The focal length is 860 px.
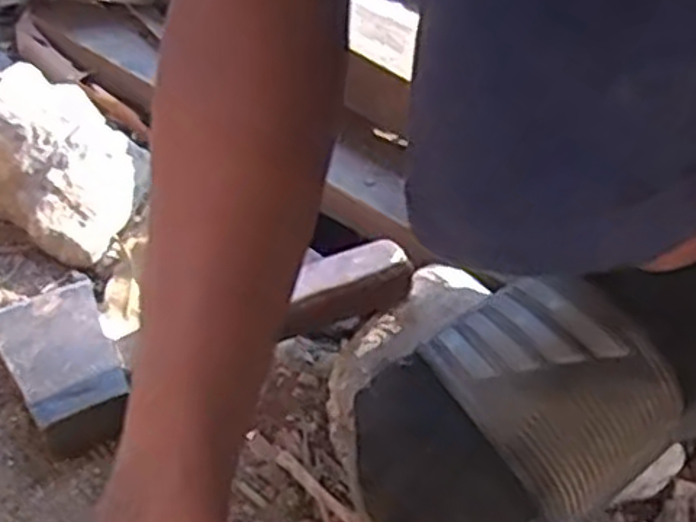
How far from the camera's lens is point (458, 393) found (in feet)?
1.287

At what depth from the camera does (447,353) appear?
41.6 centimetres

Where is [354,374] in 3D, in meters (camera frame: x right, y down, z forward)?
(0.002, 0.065, 0.491)

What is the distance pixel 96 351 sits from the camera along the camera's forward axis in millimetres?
461

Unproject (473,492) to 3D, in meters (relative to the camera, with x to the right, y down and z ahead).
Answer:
(0.051, 0.097, 0.372)

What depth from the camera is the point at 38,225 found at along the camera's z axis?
1.774 feet

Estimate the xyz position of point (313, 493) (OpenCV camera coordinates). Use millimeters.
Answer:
(-19, 123, 453)

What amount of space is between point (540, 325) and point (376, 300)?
12.4cm

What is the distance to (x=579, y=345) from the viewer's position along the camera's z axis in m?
0.389

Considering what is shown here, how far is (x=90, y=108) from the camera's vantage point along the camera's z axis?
0.608 meters

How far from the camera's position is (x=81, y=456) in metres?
0.450

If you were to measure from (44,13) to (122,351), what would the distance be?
0.384m

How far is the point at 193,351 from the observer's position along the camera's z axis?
264mm

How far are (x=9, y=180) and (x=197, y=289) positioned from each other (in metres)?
0.330

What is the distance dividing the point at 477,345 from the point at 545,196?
0.495 ft

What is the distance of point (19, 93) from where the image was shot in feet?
1.903
